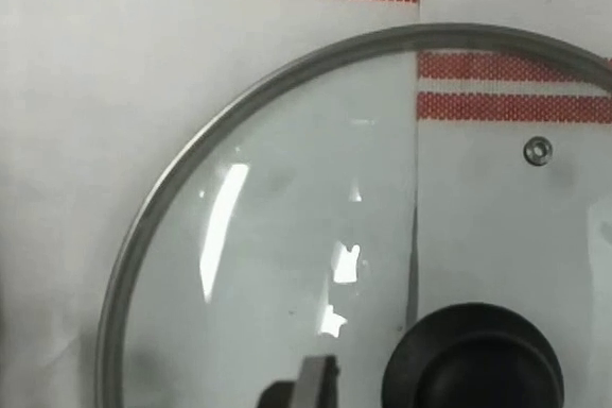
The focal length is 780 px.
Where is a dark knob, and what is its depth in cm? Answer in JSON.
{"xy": [471, 389], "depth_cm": 24.0}
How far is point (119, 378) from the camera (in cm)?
27.2
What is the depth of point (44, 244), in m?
0.266
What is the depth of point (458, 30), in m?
0.269
